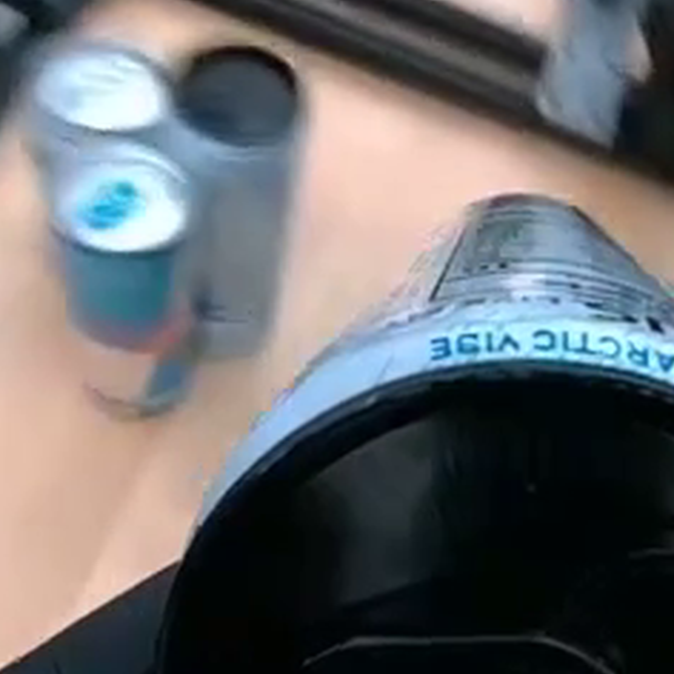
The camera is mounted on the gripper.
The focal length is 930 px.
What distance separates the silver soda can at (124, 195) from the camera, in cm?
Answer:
Approximately 34.9cm.
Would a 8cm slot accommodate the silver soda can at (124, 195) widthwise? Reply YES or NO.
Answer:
YES.
